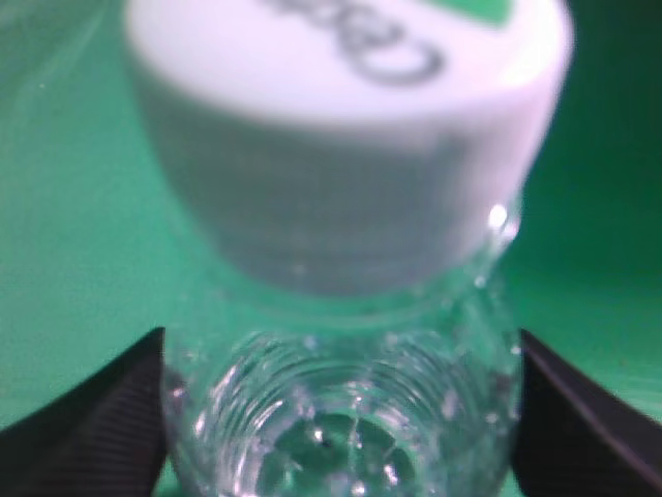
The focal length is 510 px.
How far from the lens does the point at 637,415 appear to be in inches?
3.16

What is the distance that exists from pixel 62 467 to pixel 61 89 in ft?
1.143

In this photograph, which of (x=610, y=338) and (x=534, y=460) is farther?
(x=610, y=338)

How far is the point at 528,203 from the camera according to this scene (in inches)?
10.79

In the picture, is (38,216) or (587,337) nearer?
(587,337)

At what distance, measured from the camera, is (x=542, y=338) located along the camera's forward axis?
221mm

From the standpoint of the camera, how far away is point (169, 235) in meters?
0.265

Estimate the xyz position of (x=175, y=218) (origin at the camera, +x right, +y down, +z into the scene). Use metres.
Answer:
(-0.085, -0.007, 0.278)

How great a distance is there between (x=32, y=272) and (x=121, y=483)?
0.203 meters

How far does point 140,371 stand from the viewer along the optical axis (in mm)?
93

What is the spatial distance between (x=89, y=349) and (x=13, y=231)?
92 millimetres

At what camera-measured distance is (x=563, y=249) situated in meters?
0.254

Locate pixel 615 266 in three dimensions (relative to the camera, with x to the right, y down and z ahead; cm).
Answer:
(13.7, 1.7, 24.6)

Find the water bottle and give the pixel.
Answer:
(342, 311)

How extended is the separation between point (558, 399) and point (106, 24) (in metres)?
0.435

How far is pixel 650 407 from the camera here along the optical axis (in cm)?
20.0

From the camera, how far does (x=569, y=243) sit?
255mm

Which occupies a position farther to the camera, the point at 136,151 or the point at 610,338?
the point at 136,151
